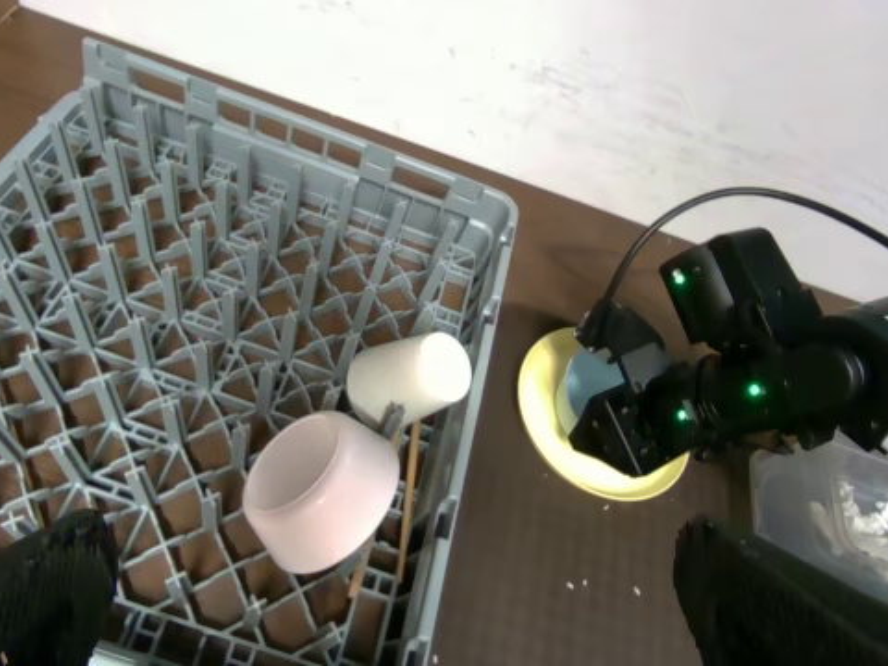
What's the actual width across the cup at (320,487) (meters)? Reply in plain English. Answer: About 0.107 m across.
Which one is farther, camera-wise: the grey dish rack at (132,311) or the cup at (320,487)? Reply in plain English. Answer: The grey dish rack is further away.
